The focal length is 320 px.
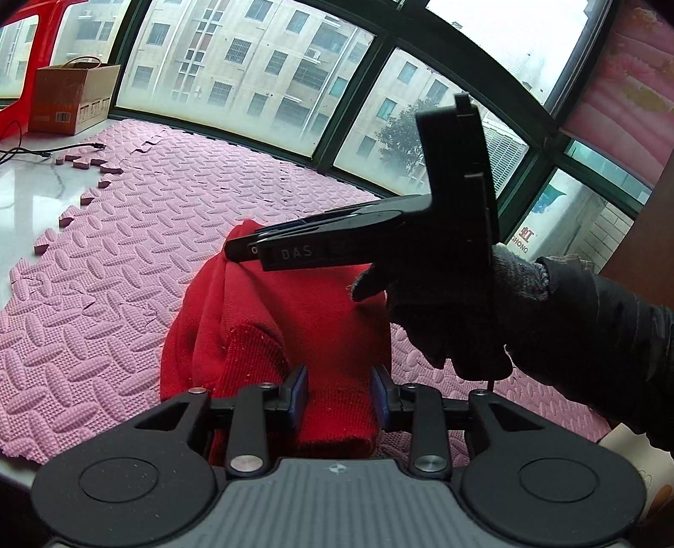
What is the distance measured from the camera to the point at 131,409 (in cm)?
14.7

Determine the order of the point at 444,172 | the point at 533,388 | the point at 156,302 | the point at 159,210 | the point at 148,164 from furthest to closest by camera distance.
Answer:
the point at 148,164, the point at 533,388, the point at 159,210, the point at 156,302, the point at 444,172

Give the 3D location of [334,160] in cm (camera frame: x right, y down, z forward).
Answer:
(-0.6, -29.8, 78.9)

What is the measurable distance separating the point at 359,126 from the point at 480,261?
0.71 meters

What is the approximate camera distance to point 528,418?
0.224ft

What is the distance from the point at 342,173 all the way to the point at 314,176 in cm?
12.5

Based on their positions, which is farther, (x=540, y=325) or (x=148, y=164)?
(x=148, y=164)

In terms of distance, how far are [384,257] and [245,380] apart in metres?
0.09

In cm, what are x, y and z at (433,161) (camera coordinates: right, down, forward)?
(4.5, -5.4, 13.9)

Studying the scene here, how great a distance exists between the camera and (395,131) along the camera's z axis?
2.552ft

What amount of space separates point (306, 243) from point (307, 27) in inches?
27.87

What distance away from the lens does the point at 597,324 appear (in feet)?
0.53

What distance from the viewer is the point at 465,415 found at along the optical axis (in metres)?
0.09

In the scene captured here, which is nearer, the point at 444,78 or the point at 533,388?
the point at 533,388

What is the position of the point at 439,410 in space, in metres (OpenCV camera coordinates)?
(0.030, 0.039, 0.081)

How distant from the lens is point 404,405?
0.306 ft

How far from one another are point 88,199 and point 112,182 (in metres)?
0.06

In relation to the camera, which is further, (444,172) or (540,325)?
(540,325)

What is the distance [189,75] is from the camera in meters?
0.59

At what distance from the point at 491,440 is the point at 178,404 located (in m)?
0.09

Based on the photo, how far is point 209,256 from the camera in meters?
0.31

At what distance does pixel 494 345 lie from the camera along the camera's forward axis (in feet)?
0.62

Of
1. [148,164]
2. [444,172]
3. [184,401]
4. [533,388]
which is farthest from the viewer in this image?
[148,164]
